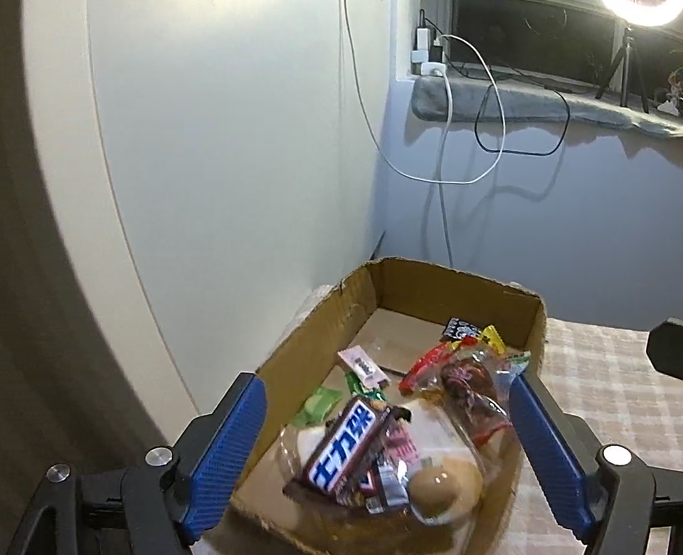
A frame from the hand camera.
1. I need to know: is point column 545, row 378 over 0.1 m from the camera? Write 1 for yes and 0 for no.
1
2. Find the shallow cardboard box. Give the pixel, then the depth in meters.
column 461, row 288, 0.340 m
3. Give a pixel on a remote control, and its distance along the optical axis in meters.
I can't tell, because I don't see any remote control.
